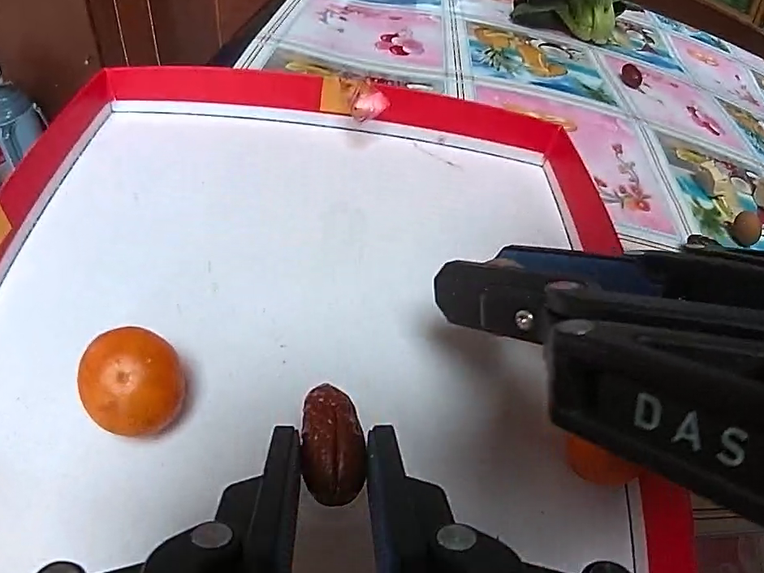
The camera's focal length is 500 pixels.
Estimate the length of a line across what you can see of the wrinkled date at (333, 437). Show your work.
Physical size ≈ 3.1 cm
Opposite edges: (333, 386), (333, 506)
Size in the image = 506 - 386 = 120 px
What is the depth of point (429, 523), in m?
0.085
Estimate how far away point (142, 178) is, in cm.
21.8
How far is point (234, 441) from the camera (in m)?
0.149
